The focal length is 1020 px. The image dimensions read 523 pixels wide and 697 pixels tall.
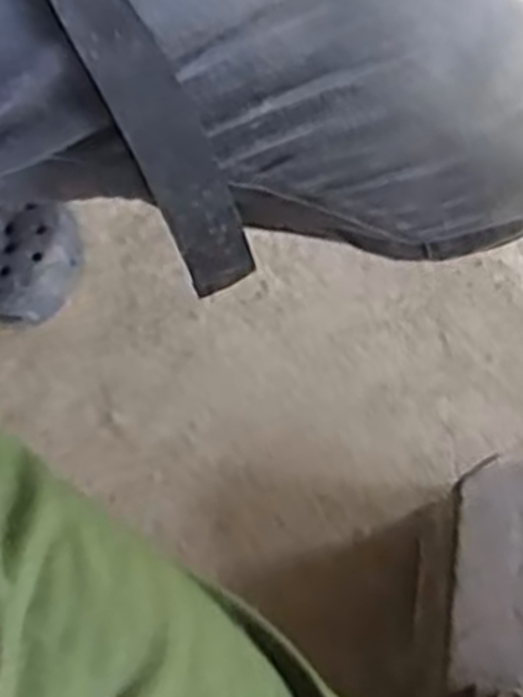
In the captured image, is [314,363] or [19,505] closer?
[19,505]

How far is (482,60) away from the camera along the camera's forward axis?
1.437ft

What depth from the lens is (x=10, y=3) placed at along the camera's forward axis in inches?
15.31

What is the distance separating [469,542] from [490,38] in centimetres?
25.8

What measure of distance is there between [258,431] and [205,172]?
24.9 centimetres

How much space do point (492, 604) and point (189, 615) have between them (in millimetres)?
290

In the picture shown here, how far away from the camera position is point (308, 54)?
16.83 inches

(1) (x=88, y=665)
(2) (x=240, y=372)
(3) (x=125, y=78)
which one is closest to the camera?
(1) (x=88, y=665)

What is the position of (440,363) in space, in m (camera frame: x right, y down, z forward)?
(0.118, 0.009, 0.685)

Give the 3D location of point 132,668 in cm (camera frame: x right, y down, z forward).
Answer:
(-3.1, 7.6, 25.7)

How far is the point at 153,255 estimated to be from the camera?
716 millimetres

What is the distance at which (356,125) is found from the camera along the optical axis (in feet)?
1.436

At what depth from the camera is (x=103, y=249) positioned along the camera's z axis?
0.721 metres

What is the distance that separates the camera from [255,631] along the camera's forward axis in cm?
29.8

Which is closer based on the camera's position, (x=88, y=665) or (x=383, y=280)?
(x=88, y=665)

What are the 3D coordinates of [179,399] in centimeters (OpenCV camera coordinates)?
(-5.3, 3.1, 66.5)

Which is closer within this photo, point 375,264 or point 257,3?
point 257,3

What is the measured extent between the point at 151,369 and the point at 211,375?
1.56 inches

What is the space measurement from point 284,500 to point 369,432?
0.233ft

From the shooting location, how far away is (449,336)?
694mm

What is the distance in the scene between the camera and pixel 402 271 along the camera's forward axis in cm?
71.5

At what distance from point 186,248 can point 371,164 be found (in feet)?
0.303

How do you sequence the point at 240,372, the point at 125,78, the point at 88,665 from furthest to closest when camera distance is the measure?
the point at 240,372 → the point at 125,78 → the point at 88,665
